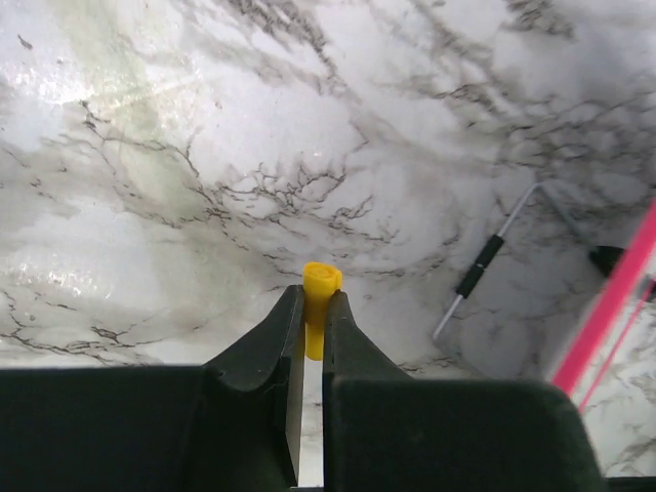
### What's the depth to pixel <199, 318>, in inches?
9.5in.

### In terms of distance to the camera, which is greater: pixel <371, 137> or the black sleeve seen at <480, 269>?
The black sleeve seen at <480, 269>.

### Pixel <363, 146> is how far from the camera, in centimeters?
25.8cm.

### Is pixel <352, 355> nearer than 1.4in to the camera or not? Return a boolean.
False

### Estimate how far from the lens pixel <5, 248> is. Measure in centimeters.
19.9cm.

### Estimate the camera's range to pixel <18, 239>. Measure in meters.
0.200m.

